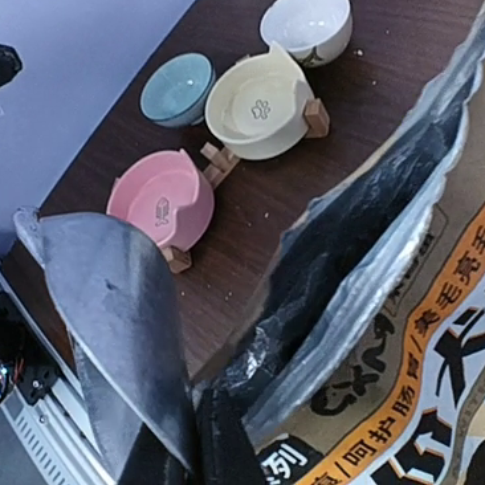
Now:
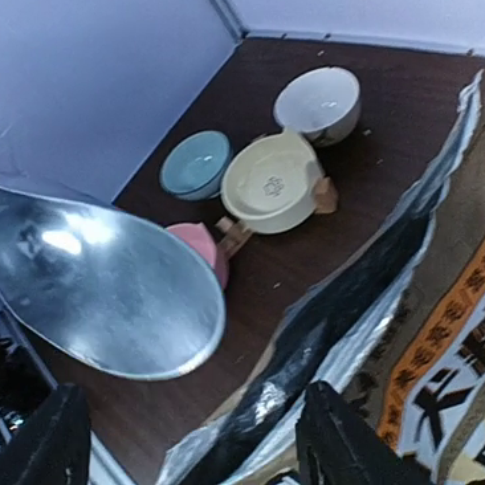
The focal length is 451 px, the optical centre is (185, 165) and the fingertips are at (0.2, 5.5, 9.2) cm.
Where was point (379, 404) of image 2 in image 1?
[397, 353]
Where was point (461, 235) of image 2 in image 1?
out of view
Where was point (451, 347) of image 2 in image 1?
[480, 282]
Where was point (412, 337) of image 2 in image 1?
[438, 269]
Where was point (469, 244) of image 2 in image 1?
out of view
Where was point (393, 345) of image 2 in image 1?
[413, 280]
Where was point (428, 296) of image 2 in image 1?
[455, 219]
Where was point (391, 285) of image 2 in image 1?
[414, 200]
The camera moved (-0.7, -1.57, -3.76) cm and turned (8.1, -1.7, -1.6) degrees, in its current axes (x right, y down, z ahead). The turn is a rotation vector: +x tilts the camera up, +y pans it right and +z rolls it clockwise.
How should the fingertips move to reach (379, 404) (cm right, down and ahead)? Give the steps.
Match in image 1: (397, 353)
Lens distortion: too large to triangulate
Depth by eye ≈ 15.2 cm
Right of the camera ≈ 7.8 cm
Down from the camera ≈ 9.6 cm
From the fingertips = (right, down, depth) - fingertips = (7.8, 9.6, 15.2) - (0.2, 5.5, 9.2) = (7.6, 4.1, 6.0) cm
Would closing now pinch that exact spot? no
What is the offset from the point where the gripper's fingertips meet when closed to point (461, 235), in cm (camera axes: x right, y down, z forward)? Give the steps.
Match in image 1: out of view, so can't triangulate
Depth by eye ≈ 16.6 cm
Right of the camera ≈ 11.8 cm
Down from the camera ≈ 3.0 cm
From the fingertips = (right, down, depth) - fingertips = (11.8, 3.0, 16.6) - (0.2, 5.5, 9.2) = (11.6, -2.5, 7.4) cm
Would closing now pinch that exact spot? no
